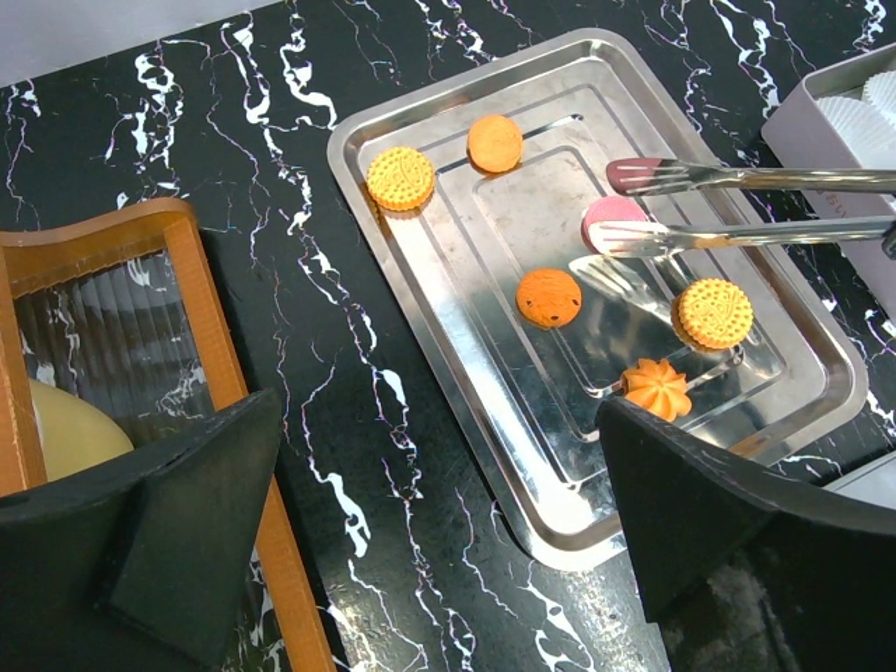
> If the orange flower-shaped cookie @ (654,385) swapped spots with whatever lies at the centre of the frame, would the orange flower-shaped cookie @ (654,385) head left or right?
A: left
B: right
A
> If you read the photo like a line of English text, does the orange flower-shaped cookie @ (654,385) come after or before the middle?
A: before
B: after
B
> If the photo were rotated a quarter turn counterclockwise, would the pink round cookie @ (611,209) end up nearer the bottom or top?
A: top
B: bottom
A
